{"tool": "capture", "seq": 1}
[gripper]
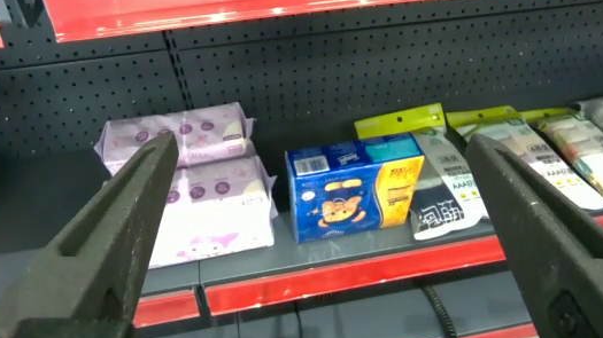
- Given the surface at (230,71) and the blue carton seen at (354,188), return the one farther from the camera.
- The surface at (230,71).
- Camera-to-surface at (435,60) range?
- Roughly 68.9cm.
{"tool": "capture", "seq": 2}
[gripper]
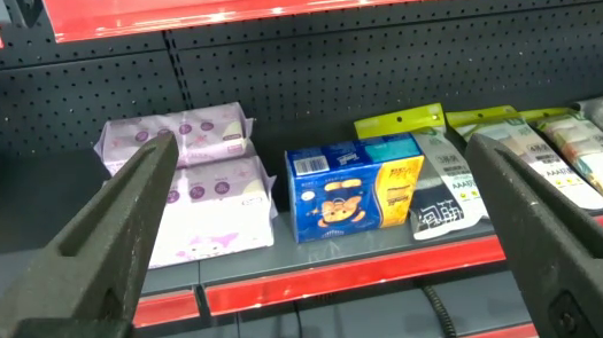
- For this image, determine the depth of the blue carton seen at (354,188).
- Roughly 46.5cm.
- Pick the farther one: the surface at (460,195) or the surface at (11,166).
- The surface at (11,166).
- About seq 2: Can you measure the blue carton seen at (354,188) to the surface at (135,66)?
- Roughly 40.0cm.
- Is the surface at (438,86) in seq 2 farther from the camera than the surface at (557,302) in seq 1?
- Yes.
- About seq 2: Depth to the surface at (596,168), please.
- Roughly 59.5cm.
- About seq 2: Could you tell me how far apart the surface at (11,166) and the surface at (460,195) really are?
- Roughly 74.6cm.
